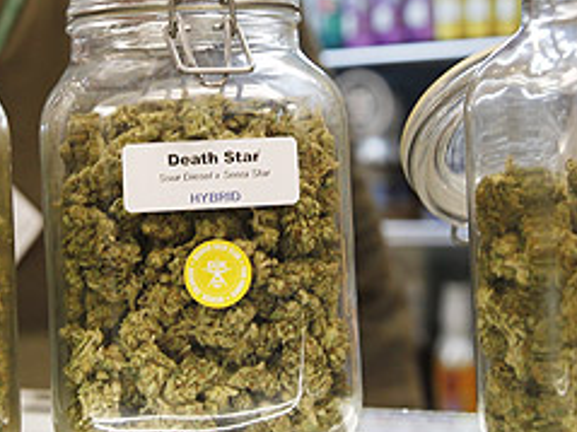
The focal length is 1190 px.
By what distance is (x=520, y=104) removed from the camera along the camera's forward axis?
67cm

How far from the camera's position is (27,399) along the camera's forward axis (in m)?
1.00

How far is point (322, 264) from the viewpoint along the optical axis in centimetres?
73

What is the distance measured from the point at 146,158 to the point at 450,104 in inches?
8.5

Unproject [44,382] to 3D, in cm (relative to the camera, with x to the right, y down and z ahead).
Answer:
(-26, 18, 127)

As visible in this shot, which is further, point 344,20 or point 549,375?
point 344,20

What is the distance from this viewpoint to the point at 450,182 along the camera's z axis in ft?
2.72

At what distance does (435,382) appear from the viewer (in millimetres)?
2817

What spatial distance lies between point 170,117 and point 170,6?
0.08m

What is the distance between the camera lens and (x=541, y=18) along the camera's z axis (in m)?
0.71

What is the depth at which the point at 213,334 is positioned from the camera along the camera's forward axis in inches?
27.3

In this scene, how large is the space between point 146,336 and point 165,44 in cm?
18

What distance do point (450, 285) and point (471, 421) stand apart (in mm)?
1806

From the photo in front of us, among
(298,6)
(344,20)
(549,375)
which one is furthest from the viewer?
(344,20)

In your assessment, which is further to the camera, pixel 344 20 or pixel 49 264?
pixel 344 20

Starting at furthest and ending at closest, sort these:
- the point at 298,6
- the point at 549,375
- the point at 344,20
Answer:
1. the point at 344,20
2. the point at 298,6
3. the point at 549,375

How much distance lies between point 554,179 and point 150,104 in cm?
24

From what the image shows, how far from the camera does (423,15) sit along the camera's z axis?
2.88m

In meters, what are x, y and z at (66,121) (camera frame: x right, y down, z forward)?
(-0.14, -0.06, 0.73)

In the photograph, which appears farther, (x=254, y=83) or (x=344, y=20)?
(x=344, y=20)

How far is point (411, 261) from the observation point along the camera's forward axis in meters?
2.71

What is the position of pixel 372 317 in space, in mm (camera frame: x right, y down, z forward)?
(107, 128, 1561)

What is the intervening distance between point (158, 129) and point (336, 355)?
18 cm
